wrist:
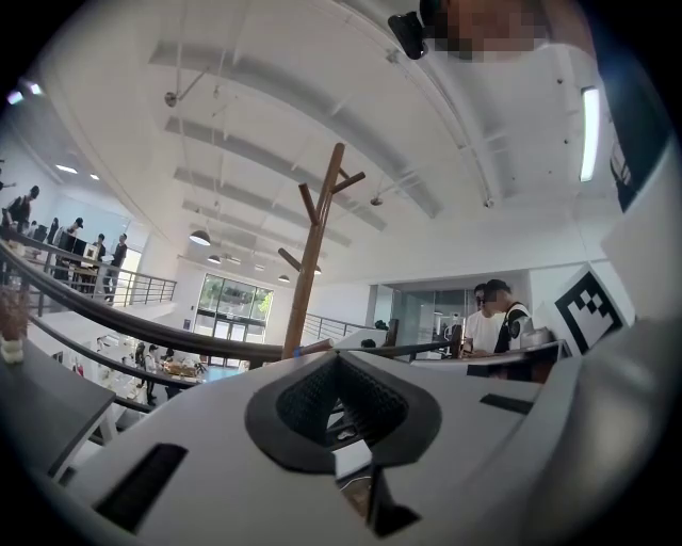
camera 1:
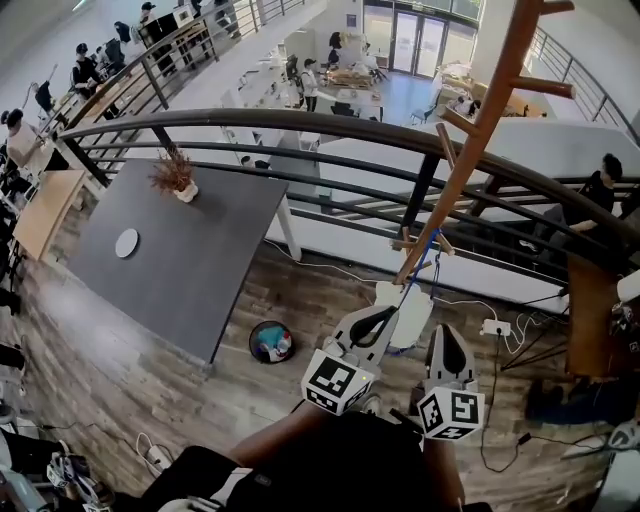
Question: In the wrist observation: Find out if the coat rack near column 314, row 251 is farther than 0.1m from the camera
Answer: yep

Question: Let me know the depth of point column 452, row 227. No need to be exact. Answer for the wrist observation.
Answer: The depth is 3.0m.

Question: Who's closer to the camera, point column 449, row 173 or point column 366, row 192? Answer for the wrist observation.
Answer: I'd say point column 449, row 173.

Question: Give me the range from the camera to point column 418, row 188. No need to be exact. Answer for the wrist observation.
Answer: Roughly 2.7m from the viewpoint.

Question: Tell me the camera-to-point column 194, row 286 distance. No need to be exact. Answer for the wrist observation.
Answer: Its depth is about 4.8m.

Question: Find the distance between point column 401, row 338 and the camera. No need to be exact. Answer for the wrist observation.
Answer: 5.0m from the camera.

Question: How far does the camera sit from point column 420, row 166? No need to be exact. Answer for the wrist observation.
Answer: Around 2.2m.

